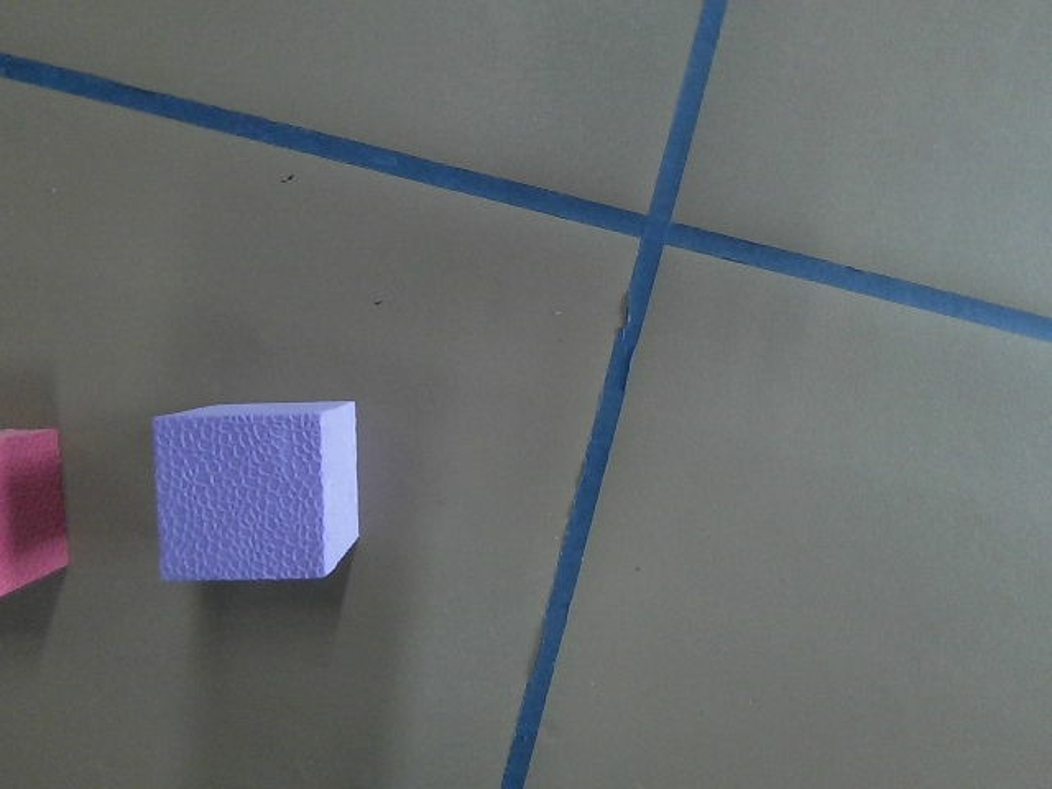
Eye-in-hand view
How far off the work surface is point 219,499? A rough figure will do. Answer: Measured up from the work surface, point 219,499 is at 61 mm.
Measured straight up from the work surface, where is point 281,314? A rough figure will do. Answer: Point 281,314 is 0 mm above the work surface.
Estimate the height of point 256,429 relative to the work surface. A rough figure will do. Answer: Relative to the work surface, the height of point 256,429 is 61 mm.
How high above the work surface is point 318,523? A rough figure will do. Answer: Relative to the work surface, the height of point 318,523 is 61 mm.
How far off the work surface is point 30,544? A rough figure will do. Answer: Point 30,544 is 23 mm above the work surface.
